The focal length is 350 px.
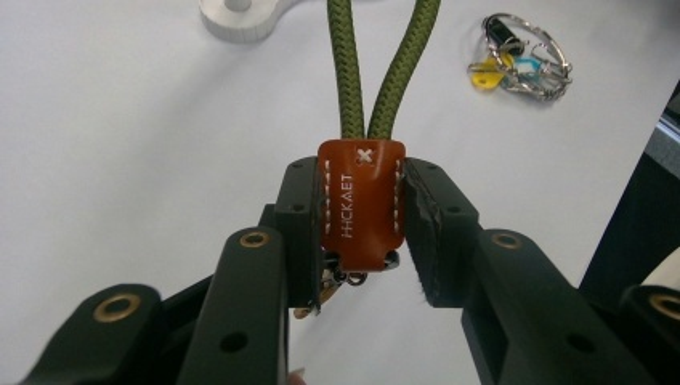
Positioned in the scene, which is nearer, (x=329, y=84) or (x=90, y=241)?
(x=90, y=241)

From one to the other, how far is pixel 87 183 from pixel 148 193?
0.038m

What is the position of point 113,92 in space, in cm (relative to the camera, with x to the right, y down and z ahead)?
(-16.0, -7.1, 24.3)

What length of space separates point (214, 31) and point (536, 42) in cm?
28.3

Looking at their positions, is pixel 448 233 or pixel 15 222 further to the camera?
pixel 15 222

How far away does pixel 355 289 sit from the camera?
22.4cm

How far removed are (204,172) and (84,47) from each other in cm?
13.3

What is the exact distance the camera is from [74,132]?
230 millimetres

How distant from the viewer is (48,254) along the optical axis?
0.205m

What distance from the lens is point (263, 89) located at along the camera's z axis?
261mm

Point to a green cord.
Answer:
(345, 72)

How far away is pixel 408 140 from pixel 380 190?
17.0 centimetres

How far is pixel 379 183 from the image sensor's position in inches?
4.08

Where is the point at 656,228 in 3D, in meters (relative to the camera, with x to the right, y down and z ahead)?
(0.321, 0.036, 0.351)

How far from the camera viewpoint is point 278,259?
2.74 inches

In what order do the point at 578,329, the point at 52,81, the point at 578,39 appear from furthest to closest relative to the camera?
the point at 578,39 → the point at 52,81 → the point at 578,329

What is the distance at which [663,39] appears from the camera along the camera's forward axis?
0.346m

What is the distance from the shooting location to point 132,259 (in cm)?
21.0
